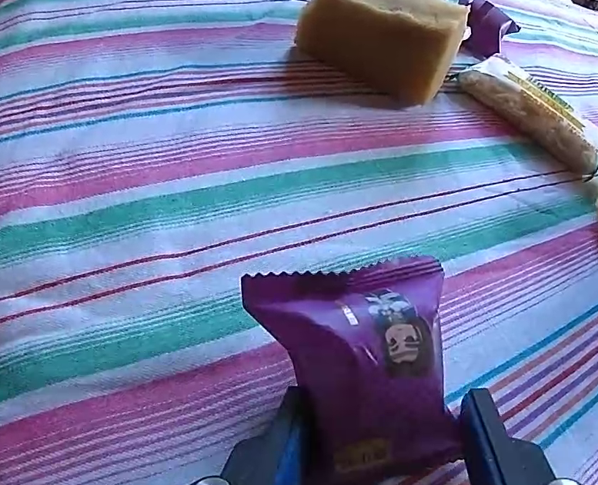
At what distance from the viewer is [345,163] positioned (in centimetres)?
19.5

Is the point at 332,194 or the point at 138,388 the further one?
the point at 332,194

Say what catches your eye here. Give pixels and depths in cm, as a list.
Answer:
- purple snack packet (365, 361): 9.9 cm

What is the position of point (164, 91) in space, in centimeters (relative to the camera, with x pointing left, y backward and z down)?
(6.1, -19.6, -6.6)

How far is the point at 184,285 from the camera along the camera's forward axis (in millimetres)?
143

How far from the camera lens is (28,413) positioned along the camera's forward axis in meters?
0.11

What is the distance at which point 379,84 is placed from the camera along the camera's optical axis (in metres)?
0.23

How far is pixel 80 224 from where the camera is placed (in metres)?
0.15

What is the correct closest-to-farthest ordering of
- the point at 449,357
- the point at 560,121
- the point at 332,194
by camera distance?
the point at 449,357
the point at 332,194
the point at 560,121

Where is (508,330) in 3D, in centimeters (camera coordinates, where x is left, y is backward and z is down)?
(-7.6, -16.0, 3.2)

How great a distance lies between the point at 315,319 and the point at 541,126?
0.21m

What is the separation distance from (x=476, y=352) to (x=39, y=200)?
0.527 ft

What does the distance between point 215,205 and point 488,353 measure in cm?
10.8

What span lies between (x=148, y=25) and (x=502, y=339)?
9.03 inches

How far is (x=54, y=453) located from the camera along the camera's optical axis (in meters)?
0.10

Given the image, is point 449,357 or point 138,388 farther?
point 449,357

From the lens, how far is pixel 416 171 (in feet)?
0.67

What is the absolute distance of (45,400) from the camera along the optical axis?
4.35 inches
